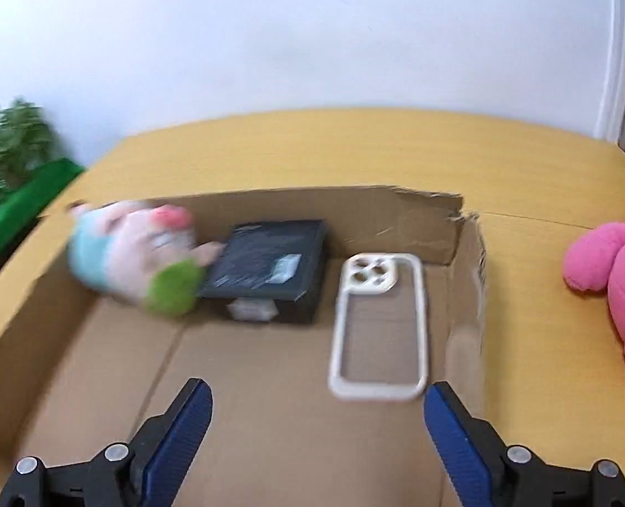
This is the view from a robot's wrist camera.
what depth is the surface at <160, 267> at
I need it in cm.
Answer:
30.7
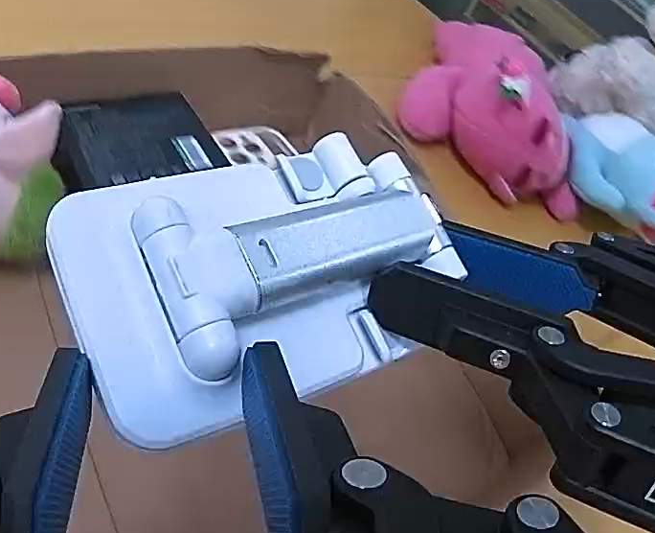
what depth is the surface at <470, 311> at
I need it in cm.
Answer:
14.8
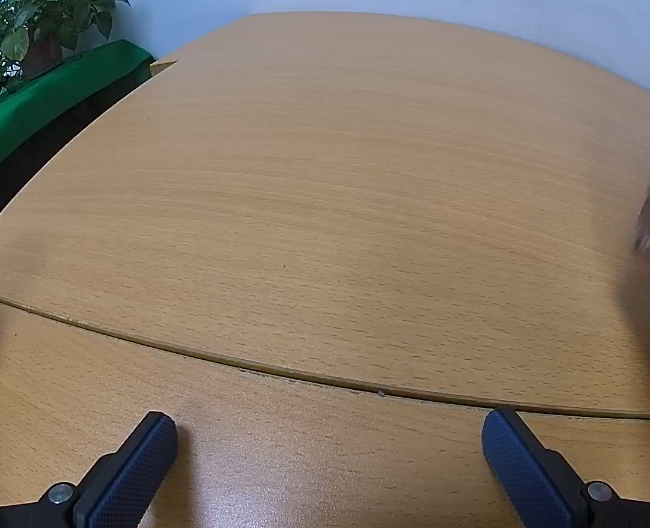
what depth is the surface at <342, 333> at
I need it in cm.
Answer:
13.5
